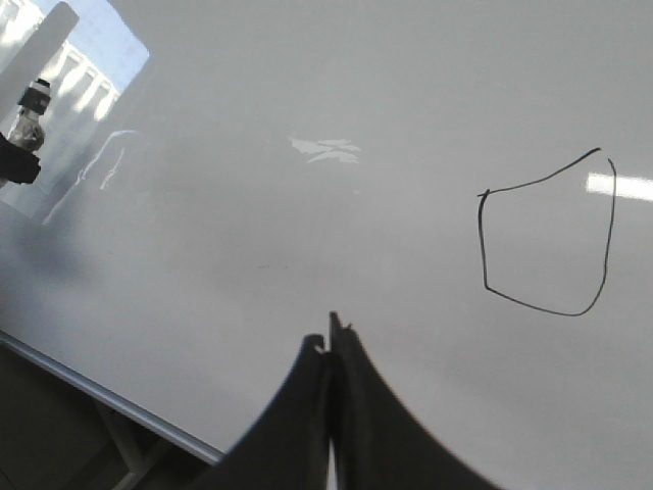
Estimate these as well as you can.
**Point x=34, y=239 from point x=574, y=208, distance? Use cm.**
61.6 centimeters.

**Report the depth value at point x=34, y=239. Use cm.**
64.3 centimeters.

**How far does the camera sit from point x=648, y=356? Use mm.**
319 millimeters.

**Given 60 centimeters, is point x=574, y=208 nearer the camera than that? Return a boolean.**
True

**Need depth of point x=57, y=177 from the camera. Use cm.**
61.5 centimeters.

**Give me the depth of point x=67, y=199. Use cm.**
60.8 centimeters.

